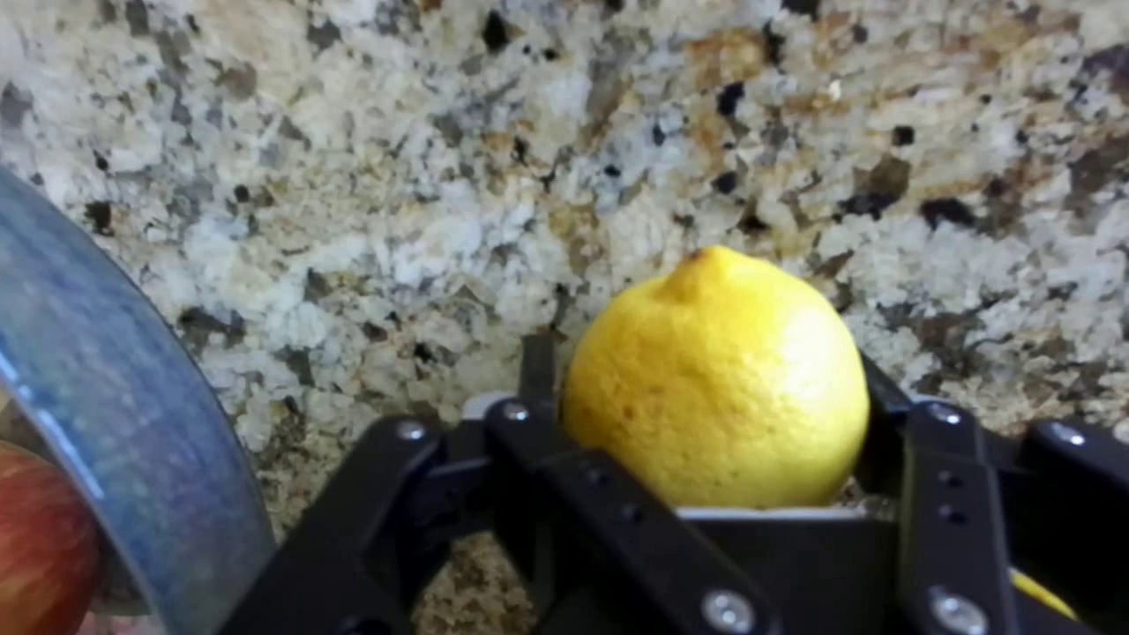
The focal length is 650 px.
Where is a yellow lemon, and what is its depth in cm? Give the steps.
Position in the image: (714, 387)
Edge pixels: (608, 303), (851, 473)
Size in pixels = √((851 - 608)² + (473 - 303)²) = 297 px
Physical size ≈ 5.8 cm
Depth = focal length × physical size / size in pixels = 650 × 5.8 / 297 = 12.7 cm
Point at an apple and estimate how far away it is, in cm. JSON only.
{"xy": [41, 539], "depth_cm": 17.6}
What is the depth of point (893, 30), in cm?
14.4
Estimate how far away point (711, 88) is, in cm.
15.3
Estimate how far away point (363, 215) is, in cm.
17.5
